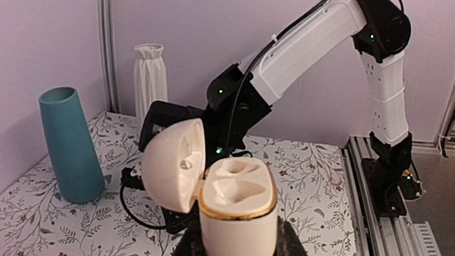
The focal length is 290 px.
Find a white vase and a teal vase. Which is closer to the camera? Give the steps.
White vase: at (150, 69), depth ≈ 62.9 cm
Teal vase: at (74, 161), depth ≈ 44.1 cm
Depths: 44.1 < 62.9
Closer: teal vase
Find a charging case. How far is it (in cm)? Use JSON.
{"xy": [236, 195], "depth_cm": 7.8}
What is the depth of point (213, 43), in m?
0.75
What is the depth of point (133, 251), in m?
0.40
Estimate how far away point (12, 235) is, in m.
0.36
